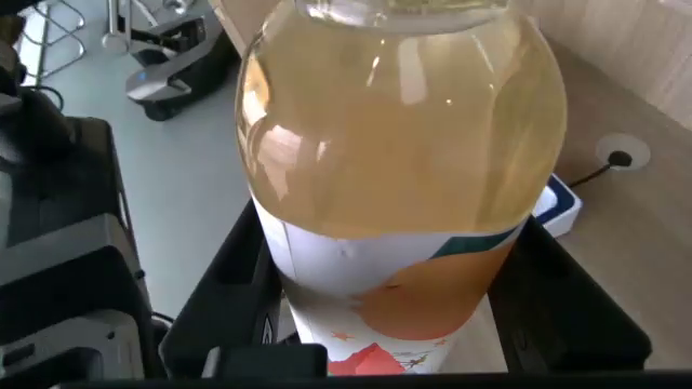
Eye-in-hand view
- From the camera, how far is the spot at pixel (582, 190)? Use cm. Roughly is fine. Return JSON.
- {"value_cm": 43}
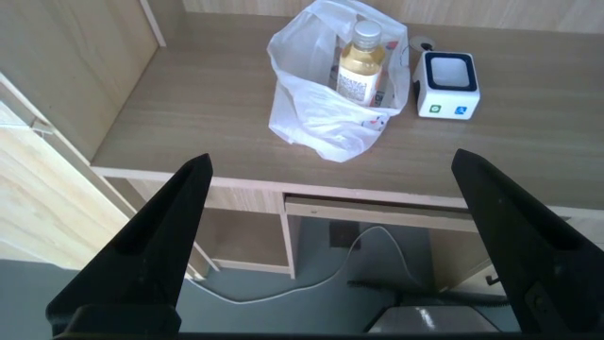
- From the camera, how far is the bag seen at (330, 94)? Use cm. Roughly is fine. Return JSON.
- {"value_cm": 45}
